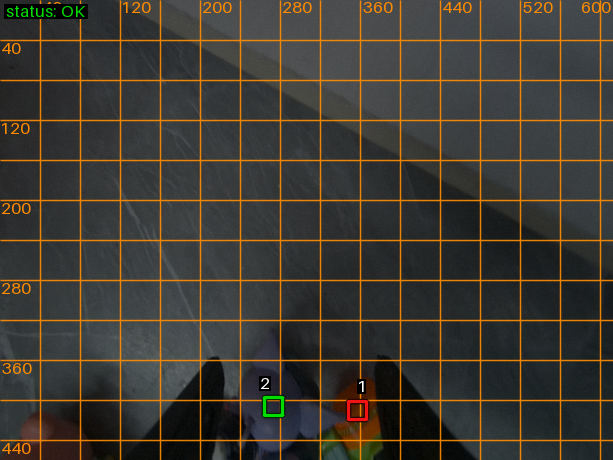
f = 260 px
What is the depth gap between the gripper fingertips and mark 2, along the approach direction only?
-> 0.3 inches
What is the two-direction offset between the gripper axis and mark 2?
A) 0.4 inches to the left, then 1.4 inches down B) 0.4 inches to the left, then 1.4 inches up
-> A) 0.4 inches to the left, then 1.4 inches down
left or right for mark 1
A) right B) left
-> A) right
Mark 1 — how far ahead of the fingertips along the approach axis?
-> 0.5 inches
